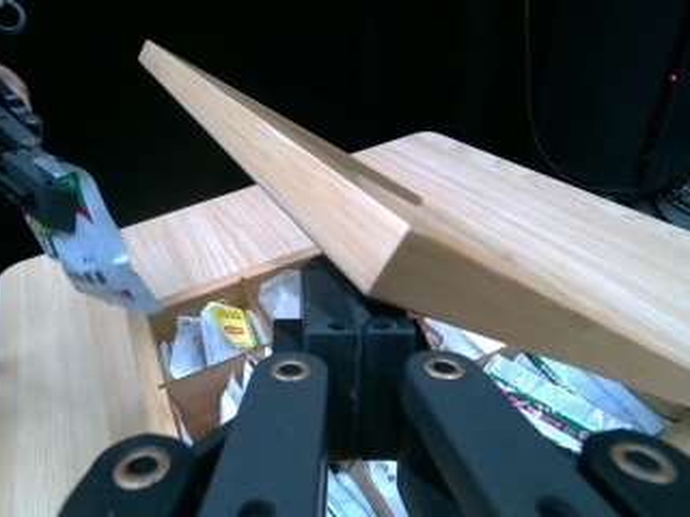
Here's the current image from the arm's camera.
whats closer to the camera the surface at (591, 242) or the surface at (453, 52)
A: the surface at (453, 52)
B: the surface at (591, 242)
B: the surface at (591, 242)

Please compare the surface at (395, 328) and the surface at (501, 175) and say which is nearer to the camera.
A: the surface at (501, 175)
B: the surface at (395, 328)
B: the surface at (395, 328)

Is the surface at (63, 326) further back in the scene than the surface at (391, 44)?
A: Yes
B: No
B: No

Looking at this photo, what's the depth of the surface at (197, 151)?
A: 0.30 m
B: 0.46 m
C: 0.69 m
D: 1.06 m
D: 1.06 m

